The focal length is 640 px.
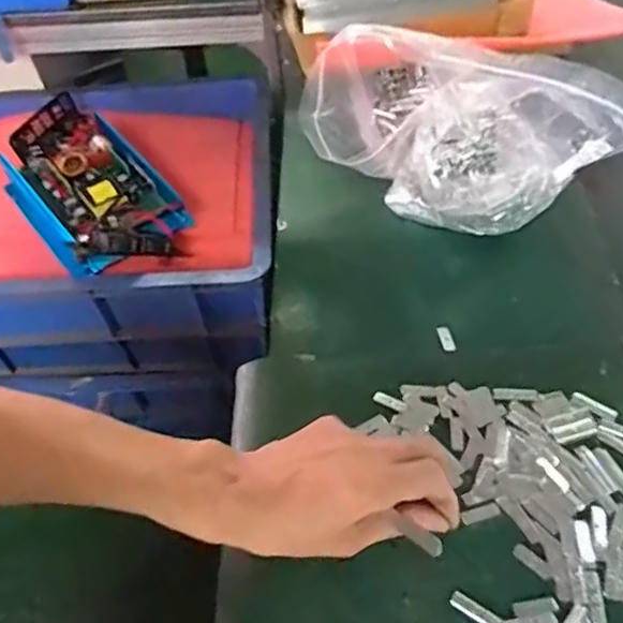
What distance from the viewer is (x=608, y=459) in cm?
42.3

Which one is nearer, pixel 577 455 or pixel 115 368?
pixel 577 455

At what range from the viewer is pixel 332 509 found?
34.7 cm

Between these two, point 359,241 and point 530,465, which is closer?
point 530,465

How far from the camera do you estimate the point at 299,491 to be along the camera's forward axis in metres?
0.352

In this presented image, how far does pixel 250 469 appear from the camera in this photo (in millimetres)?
371

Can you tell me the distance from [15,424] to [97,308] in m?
0.407

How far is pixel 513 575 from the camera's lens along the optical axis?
1.268 feet

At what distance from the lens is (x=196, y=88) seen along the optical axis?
1000 mm

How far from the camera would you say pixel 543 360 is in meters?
0.492

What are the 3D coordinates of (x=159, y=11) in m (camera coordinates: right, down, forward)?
(-0.207, -0.409, 0.867)

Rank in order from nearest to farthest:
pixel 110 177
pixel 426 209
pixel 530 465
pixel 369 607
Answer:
pixel 369 607 → pixel 530 465 → pixel 426 209 → pixel 110 177

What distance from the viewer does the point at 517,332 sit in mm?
516

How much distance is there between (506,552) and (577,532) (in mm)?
46

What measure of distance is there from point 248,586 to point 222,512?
0.216 feet

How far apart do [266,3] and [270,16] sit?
0.055ft

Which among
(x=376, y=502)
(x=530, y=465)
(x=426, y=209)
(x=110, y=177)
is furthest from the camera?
(x=110, y=177)

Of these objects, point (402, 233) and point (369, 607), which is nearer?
point (369, 607)

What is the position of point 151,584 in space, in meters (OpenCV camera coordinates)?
(-0.271, 0.465, 1.101)

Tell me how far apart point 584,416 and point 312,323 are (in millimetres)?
241

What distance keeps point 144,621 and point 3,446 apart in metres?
0.806

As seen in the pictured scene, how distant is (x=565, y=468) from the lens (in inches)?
16.68

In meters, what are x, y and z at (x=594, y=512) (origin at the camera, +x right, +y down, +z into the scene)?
(0.181, 0.128, 0.405)
